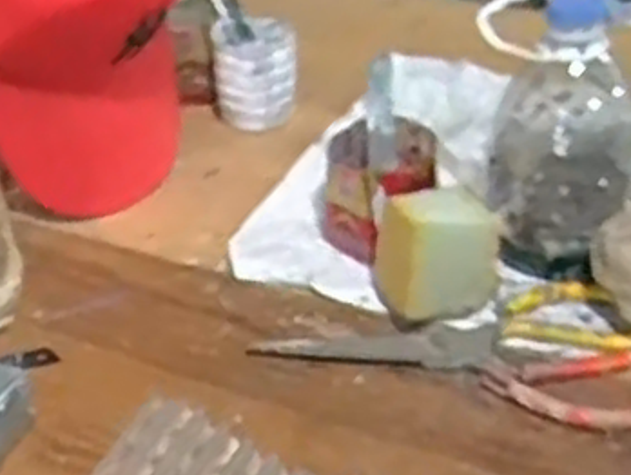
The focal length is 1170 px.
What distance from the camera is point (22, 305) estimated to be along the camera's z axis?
2.439ft

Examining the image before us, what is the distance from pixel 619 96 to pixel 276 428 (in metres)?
0.291

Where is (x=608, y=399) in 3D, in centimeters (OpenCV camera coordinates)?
(16.3, 9.1, 67.8)

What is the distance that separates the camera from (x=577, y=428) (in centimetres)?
64.4

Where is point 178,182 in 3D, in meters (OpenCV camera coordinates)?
(-0.101, -0.041, 0.861)

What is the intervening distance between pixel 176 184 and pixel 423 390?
0.919 feet

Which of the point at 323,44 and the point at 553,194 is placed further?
the point at 323,44

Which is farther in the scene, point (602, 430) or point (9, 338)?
point (9, 338)

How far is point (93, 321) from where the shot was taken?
2.399 feet

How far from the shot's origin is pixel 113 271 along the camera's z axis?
0.778 metres

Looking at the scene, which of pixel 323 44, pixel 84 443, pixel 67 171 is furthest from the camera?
pixel 323 44

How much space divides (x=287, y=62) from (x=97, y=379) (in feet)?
1.058

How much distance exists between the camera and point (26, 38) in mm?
717

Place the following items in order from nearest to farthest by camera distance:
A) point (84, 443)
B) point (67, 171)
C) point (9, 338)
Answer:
point (84, 443) → point (9, 338) → point (67, 171)

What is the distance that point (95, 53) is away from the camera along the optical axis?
74.2 centimetres

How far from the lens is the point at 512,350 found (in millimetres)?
694

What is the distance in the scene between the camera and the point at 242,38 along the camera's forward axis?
0.909 m

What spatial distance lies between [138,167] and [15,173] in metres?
0.097

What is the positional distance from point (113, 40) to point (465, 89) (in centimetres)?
34.6

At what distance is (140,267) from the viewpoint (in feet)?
2.552

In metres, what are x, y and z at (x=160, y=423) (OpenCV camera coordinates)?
(-0.078, 0.093, 0.588)

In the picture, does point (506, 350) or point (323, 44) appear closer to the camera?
point (506, 350)

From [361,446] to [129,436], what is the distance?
130mm
